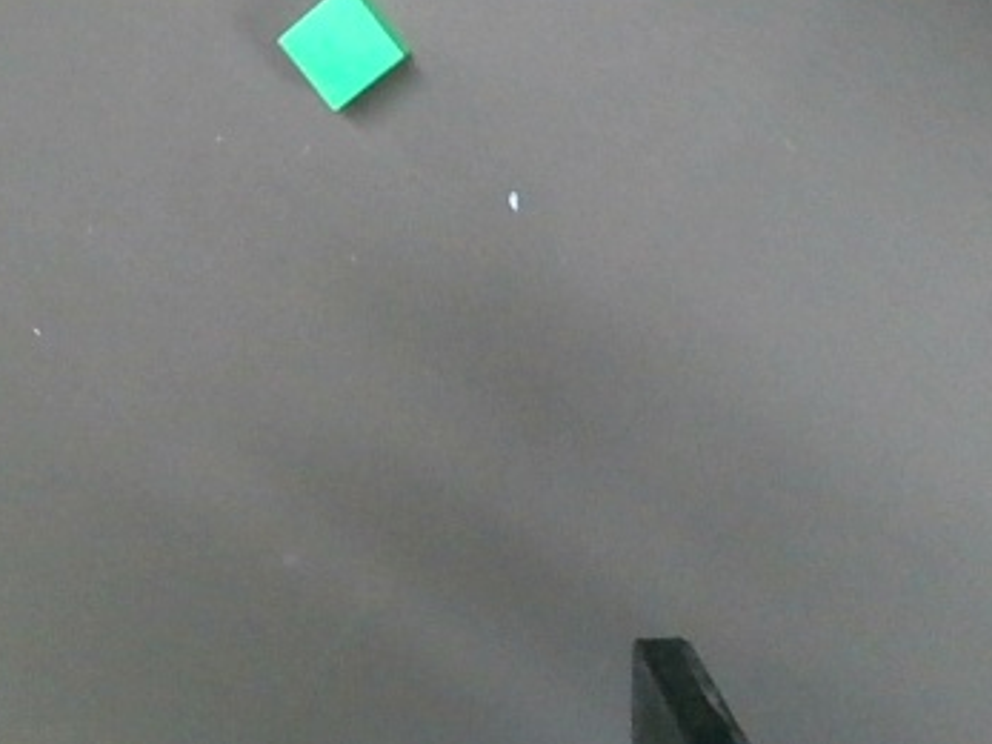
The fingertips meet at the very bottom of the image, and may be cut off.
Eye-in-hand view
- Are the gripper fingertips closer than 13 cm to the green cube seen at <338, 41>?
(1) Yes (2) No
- 2
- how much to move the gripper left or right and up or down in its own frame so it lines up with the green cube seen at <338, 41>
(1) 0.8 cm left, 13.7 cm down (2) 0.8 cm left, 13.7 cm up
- 2
